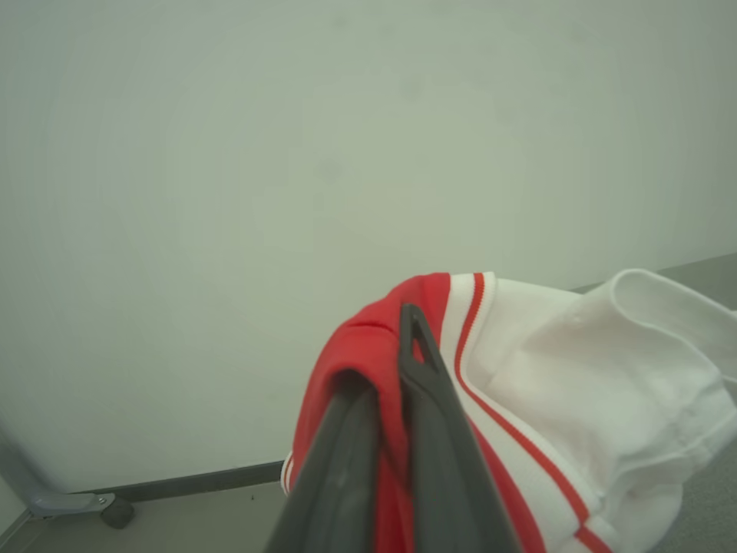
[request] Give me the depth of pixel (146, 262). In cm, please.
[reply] 65.8cm
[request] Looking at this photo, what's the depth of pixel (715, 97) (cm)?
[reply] 46.5cm
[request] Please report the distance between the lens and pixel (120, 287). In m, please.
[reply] 0.680m
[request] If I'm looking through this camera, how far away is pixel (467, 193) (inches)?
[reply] 21.9in
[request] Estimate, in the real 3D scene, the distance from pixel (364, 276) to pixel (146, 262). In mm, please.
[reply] 360mm
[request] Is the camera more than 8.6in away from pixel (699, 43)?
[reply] yes
